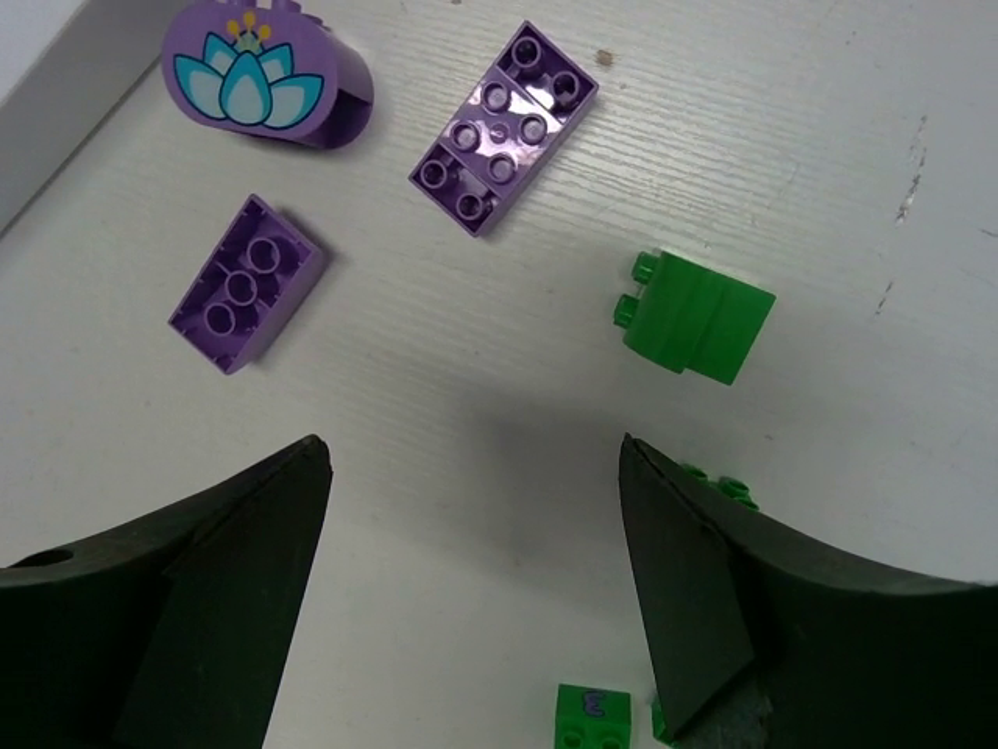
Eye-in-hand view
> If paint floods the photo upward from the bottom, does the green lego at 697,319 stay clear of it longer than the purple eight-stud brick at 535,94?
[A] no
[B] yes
A
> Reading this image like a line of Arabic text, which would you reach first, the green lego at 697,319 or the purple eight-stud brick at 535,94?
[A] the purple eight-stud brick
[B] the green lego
B
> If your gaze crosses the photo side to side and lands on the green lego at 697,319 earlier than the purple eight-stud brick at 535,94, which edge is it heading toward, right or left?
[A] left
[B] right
A
